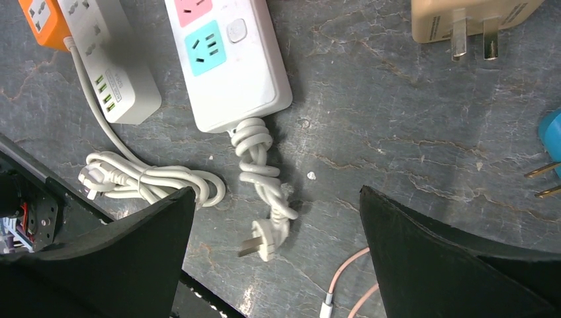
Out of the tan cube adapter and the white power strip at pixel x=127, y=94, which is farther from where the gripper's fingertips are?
The white power strip
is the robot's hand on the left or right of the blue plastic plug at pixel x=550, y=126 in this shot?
Left
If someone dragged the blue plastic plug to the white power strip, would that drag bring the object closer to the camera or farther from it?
Farther
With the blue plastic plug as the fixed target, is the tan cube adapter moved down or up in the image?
Down
